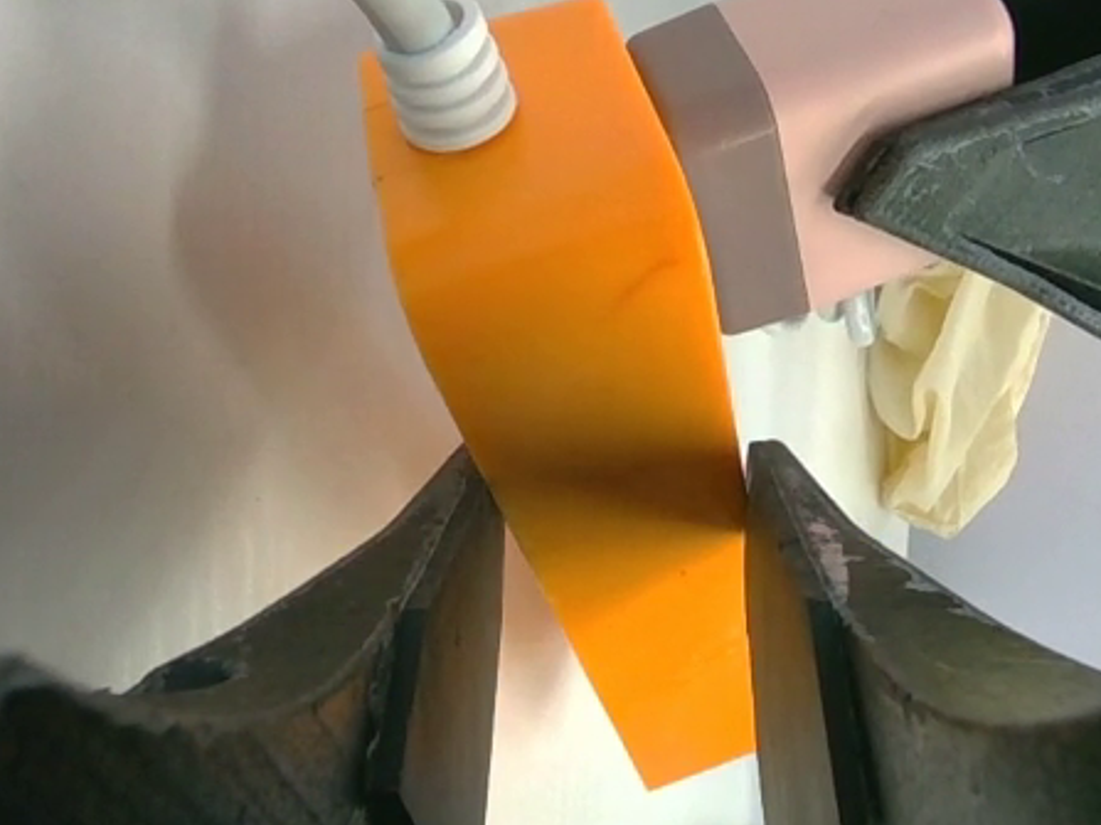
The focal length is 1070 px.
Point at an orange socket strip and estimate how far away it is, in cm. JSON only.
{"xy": [577, 355], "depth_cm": 11.2}
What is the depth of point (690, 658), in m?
0.160
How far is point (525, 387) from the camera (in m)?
0.114
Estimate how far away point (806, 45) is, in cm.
12.8
